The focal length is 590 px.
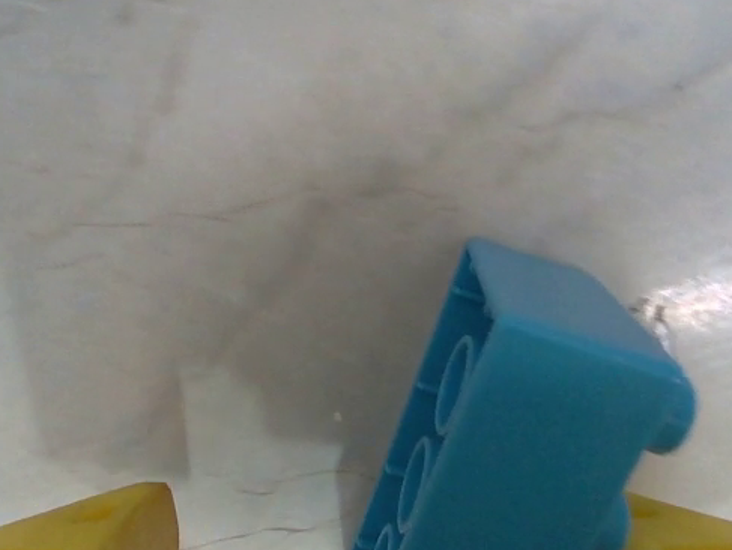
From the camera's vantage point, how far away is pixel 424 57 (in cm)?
7.8

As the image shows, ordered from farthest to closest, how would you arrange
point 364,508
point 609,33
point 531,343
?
1. point 364,508
2. point 609,33
3. point 531,343

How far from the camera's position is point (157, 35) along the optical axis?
80 mm

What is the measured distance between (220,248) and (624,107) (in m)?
0.060

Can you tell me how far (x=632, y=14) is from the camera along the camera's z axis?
0.247 ft

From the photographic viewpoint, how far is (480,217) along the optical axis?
0.276ft

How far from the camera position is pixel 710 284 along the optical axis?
0.085 meters

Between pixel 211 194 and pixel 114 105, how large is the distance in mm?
18

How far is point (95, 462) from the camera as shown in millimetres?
101

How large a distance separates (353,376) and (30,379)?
0.055 m

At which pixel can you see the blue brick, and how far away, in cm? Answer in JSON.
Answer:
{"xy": [544, 442], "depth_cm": 5.8}

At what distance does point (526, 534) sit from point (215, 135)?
0.211 feet

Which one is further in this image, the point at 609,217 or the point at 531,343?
the point at 609,217

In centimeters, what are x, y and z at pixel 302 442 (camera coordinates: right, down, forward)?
(-1.0, 2.8, 9.7)

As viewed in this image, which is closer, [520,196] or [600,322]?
[600,322]

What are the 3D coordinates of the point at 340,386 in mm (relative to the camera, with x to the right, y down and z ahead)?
(-4, 18, 94)

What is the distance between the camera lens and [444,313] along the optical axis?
0.266 feet

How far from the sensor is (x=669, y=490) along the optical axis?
0.095 meters
